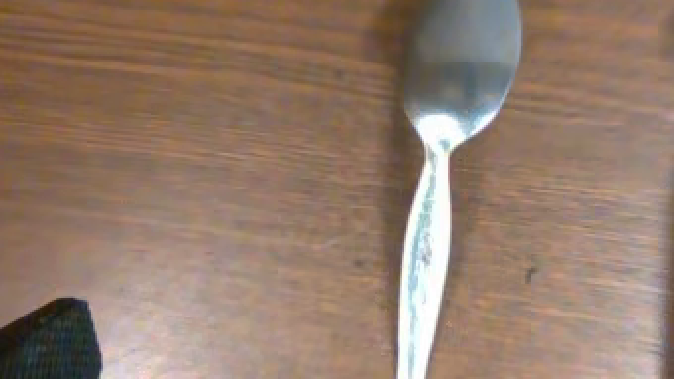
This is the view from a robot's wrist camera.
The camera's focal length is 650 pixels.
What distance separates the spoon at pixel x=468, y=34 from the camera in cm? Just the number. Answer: 14.9
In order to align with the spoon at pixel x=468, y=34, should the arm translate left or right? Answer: right
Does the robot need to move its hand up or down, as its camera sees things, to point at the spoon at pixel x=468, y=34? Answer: up
